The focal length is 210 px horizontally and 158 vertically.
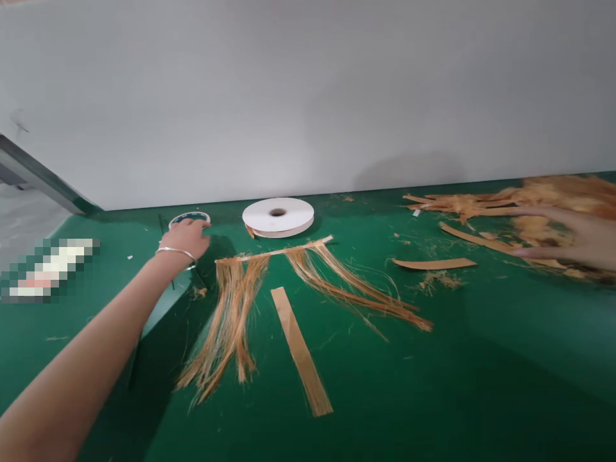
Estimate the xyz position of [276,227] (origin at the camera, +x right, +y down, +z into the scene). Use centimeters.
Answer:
(-6.4, -1.0, 40.7)

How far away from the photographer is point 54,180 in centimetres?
38.2

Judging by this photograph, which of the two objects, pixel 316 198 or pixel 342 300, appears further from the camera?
pixel 316 198

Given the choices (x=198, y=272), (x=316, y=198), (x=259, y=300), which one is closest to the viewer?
(x=259, y=300)

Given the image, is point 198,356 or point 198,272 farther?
point 198,272

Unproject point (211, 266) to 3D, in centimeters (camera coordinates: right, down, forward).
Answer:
(-16.5, 8.1, 33.1)

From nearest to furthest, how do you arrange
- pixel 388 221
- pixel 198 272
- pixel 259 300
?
pixel 259 300, pixel 198 272, pixel 388 221

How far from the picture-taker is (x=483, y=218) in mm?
458

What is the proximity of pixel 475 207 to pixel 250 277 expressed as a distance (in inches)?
18.31

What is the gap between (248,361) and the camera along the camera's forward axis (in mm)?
227

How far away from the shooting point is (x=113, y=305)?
0.637 feet

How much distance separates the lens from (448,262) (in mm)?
358

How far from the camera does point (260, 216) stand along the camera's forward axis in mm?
421

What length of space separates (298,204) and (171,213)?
0.314 m

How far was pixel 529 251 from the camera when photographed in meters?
0.312

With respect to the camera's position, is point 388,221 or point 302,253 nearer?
point 302,253

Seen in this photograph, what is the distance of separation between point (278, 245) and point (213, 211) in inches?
8.47

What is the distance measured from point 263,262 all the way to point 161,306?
0.177m

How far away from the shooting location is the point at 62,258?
0.316m

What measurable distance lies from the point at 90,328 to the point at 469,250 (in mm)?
537

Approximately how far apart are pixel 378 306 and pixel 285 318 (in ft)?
0.417

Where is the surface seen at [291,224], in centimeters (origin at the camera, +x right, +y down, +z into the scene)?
(-3.6, -1.6, 41.4)

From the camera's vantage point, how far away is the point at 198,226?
32.2 centimetres
